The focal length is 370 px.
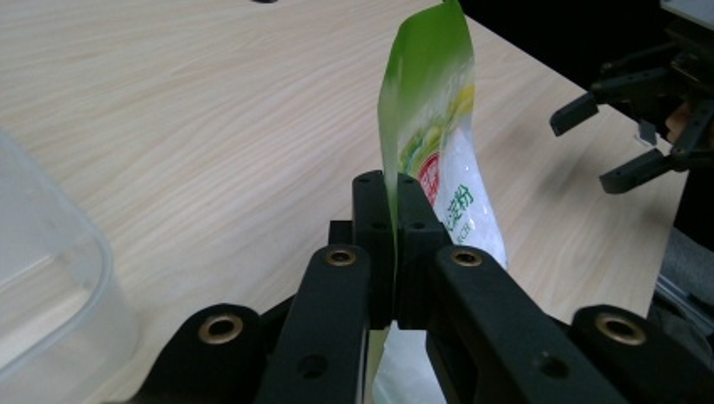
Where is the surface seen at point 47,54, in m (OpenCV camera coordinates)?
(-0.262, -0.125, 0.308)

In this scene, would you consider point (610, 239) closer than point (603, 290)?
No

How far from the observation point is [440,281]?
74 millimetres

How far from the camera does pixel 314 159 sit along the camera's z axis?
0.307 m

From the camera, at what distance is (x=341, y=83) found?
377 mm

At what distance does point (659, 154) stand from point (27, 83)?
47.8cm

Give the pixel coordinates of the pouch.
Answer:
[433, 133]

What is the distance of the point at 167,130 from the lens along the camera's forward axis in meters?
0.289

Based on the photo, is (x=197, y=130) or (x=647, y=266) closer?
(x=197, y=130)

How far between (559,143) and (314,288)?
42.0 centimetres

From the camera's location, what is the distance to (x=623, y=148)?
17.05 inches

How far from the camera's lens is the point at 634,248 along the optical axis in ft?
1.103

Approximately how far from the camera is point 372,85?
15.25 inches

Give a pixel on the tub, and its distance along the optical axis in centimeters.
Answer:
[51, 278], 20.8 centimeters

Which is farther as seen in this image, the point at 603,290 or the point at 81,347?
the point at 603,290

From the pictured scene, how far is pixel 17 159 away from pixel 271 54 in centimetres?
26.9

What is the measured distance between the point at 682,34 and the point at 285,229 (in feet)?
1.073

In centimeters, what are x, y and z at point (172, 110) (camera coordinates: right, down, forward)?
(-15.4, -7.7, 30.3)

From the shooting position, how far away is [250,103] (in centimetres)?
32.8
